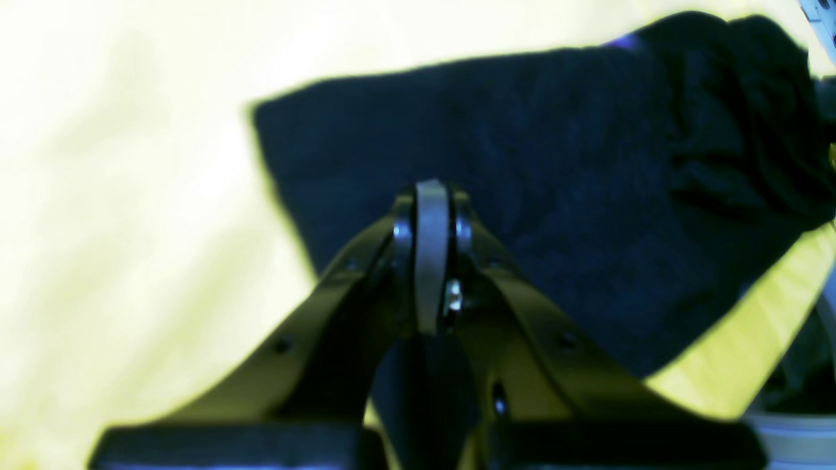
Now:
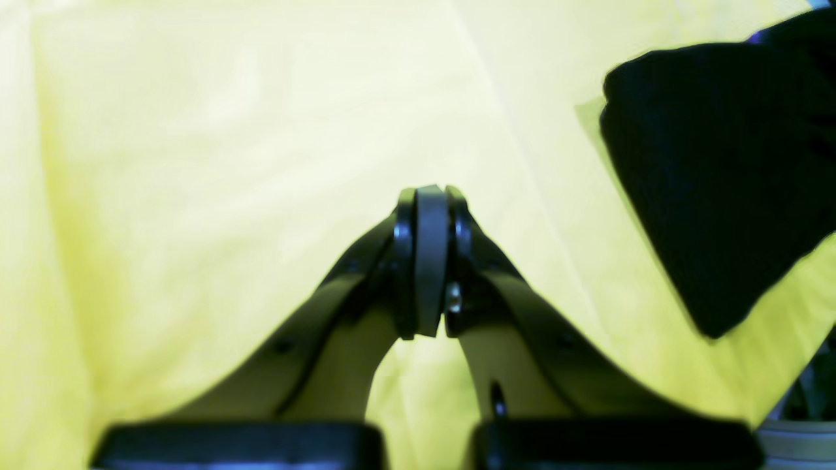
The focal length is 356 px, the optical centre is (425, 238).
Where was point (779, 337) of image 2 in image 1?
[744, 325]
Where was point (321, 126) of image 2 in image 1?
[199, 121]
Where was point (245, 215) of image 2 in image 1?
[95, 241]
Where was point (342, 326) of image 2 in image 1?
on the gripper
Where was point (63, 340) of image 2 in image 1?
out of view
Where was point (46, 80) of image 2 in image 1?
out of view
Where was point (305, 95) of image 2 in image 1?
[178, 82]
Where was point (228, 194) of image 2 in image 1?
[69, 216]
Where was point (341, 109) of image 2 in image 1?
[226, 99]
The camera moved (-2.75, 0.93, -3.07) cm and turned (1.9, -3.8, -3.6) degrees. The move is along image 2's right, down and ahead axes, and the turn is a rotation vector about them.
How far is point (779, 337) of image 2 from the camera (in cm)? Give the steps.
Match in image 1: (744, 325)
Lens distortion: small
Without the rotation = (744, 325) rotated by (-1.9, 3.8, 3.6) degrees = (786, 366)
Parallax in y = 366 - 337 = 29 px
Pixels from centre = 366 - 238 = 128 px
Depth = (focal length × move down - pixels from centre × move ahead) / parallax = (356 × 0.93 - 128 × (-3.07)) / 29 = (331.08 - (-392.96)) / 29 = 724.04 / 29 = 25.0 cm
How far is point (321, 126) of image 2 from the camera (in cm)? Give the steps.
Match in image 1: (199, 121)
Lens distortion: small
Without the rotation = (199, 121) rotated by (-1.9, 3.8, 3.6) degrees = (240, 126)
Parallax in x = 240 - 321 = -81 px
Pixels from centre = 240 - 425 = -185 px
Depth = (focal length × move right - pixels from centre × move ahead) / parallax = (356 × (-2.75) - (-185) × (-3.07)) / (-81) = (-979 - 567.95) / (-81) = -1546.95 / (-81) = 19.1 cm
